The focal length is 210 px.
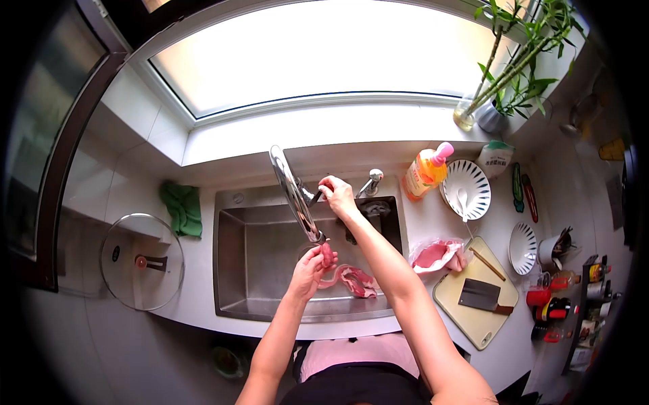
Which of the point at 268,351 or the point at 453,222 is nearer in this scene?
the point at 268,351

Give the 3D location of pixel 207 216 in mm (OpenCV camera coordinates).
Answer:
(-406, 60, 674)

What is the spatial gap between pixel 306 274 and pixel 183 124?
2.026ft

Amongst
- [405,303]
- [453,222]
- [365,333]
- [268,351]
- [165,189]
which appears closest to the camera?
[405,303]

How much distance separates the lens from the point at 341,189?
495mm

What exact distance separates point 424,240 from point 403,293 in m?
0.309

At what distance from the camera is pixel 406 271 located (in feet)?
1.114

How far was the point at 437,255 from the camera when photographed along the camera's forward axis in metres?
0.548

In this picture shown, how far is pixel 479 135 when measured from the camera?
53.5 centimetres

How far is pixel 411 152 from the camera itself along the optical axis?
1.981 ft

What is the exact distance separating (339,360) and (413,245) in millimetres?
398

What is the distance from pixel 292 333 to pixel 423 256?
0.423m

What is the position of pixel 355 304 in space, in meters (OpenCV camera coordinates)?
(0.134, 0.398, 0.707)

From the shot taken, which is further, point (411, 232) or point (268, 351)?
point (411, 232)

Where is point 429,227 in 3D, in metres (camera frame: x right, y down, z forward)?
(0.338, 0.087, 0.578)

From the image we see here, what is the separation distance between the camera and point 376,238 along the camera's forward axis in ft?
1.317

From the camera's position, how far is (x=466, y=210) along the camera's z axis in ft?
1.783

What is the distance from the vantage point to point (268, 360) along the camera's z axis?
331 millimetres

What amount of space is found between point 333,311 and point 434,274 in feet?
1.245

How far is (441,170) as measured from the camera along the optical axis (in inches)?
19.19

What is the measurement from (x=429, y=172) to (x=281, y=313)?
1.588 ft

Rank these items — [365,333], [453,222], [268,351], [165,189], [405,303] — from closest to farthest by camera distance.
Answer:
[405,303] < [268,351] < [365,333] < [453,222] < [165,189]

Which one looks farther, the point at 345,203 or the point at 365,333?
the point at 365,333
